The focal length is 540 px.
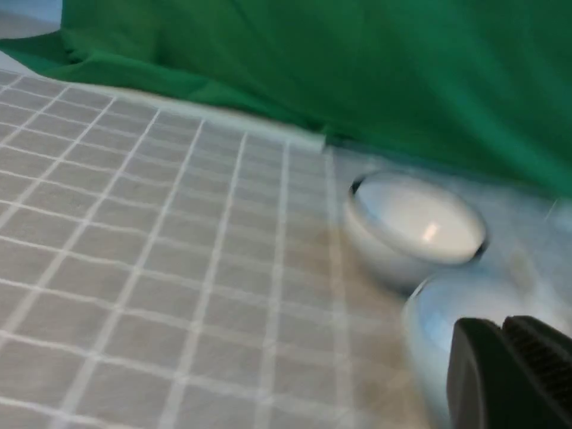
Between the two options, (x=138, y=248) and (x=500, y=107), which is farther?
(x=500, y=107)

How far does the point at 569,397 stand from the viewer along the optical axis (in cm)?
8.7

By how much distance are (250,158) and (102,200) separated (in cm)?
17.0

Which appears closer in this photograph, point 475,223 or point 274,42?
point 475,223

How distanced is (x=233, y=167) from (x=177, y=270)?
6.76 inches

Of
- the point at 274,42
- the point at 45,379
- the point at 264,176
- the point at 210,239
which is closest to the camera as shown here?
the point at 45,379

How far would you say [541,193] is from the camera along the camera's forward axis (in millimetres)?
677

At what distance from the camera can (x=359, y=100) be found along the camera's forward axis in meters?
0.626

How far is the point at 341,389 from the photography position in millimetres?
315

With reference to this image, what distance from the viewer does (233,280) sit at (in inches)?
14.58

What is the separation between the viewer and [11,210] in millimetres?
371

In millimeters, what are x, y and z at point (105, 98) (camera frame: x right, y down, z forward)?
(-189, -122, 568)

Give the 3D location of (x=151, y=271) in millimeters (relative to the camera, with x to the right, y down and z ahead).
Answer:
(-88, 38, 354)

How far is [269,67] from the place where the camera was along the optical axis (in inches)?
24.14

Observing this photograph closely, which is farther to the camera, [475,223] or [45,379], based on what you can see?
[475,223]

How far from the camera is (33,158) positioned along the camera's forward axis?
1.421ft

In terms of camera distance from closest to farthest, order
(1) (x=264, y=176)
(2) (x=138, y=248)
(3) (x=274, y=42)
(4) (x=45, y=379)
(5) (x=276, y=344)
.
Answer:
(4) (x=45, y=379), (5) (x=276, y=344), (2) (x=138, y=248), (1) (x=264, y=176), (3) (x=274, y=42)

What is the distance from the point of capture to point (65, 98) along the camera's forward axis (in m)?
0.544

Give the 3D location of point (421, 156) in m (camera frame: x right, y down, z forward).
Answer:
(0.165, -0.071, 0.657)

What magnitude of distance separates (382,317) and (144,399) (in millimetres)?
180

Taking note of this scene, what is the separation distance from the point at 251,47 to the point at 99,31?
0.169 m

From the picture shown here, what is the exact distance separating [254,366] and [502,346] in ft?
0.745

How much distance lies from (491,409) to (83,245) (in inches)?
12.64
